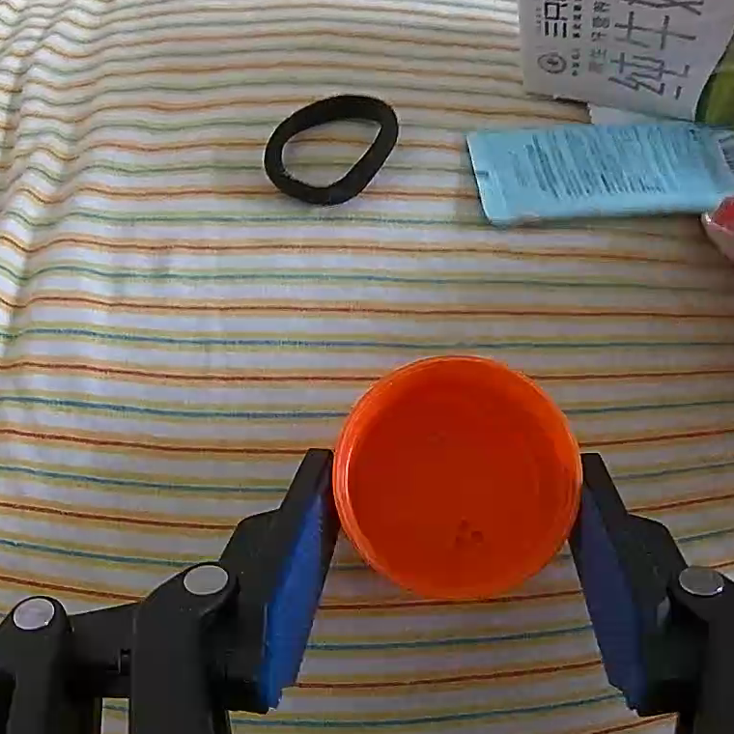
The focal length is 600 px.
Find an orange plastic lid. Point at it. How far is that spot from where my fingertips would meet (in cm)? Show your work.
Where the fingertips would meet: at (448, 471), depth ~ 13.1 cm
Orange plastic lid: at (459, 476), depth ~ 11.0 cm
Forward = object depth - fingertip depth = 11.0 - 13.1 = -2.1 cm
Right of the fingertips ~ 0.2 cm
Down from the fingertips ~ -0.4 cm
Total distance = sqrt(forward**2 + right**2 + down**2) = sqrt((-2.1)**2 + 0.2**2 + (-0.4)**2) = 2.1 cm
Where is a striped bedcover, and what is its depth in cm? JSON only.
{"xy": [108, 324], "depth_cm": 13.6}
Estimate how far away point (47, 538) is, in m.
0.109
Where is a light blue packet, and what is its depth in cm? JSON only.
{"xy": [610, 170], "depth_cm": 17.7}
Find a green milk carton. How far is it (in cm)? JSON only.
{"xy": [678, 6], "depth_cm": 14.1}
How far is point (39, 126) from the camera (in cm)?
15.9
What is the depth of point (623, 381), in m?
0.152
